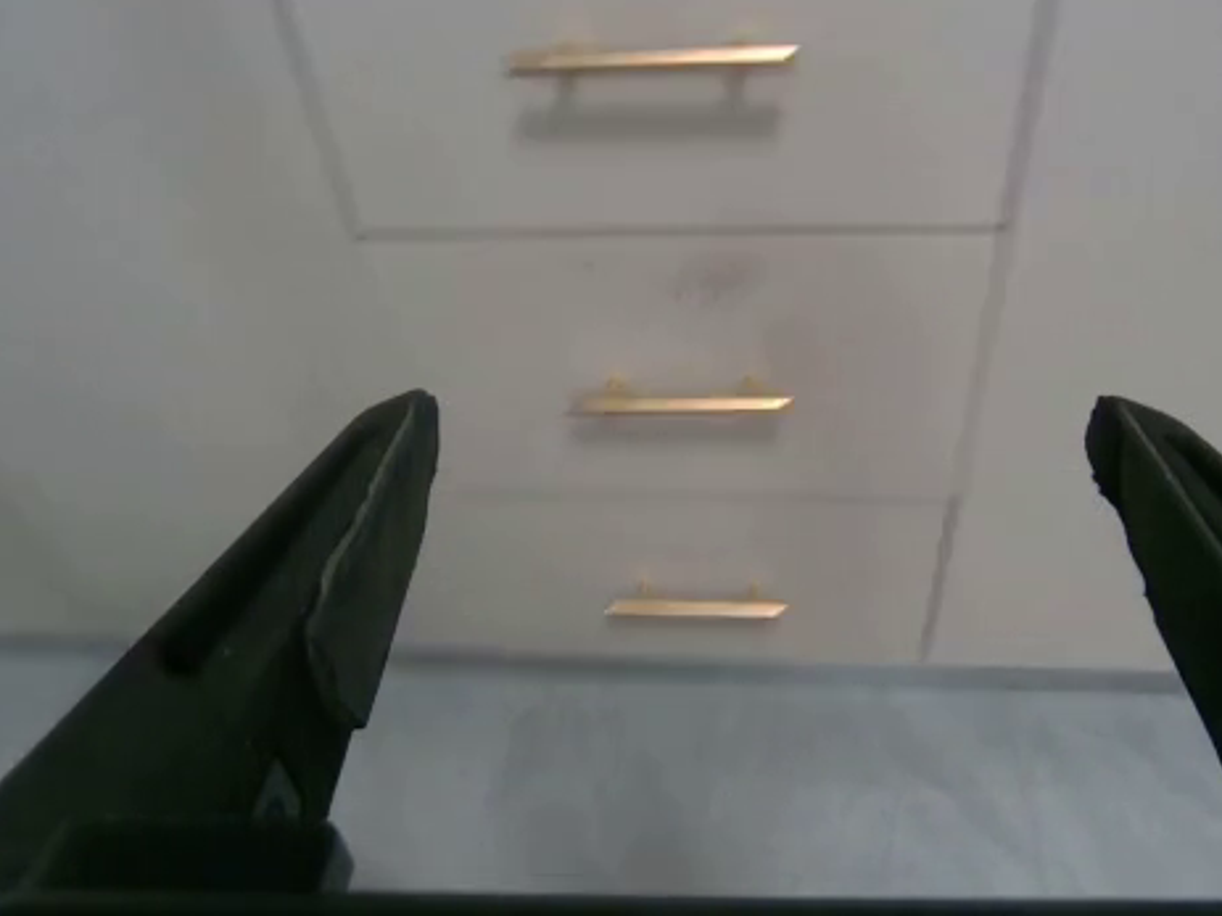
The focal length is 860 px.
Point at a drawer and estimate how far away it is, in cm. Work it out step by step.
Location: (853, 138)
Opposite edges: (320, 98), (1014, 98)
Size in the image = 1014 - 320 = 694 px
True size ≈ 37.1 cm
Depth = focal length · true size / size in the image = 860 · 37.1 / 694 = 46.0 cm
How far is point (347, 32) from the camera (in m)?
0.444
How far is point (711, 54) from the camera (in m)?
0.423
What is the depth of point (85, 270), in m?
0.564
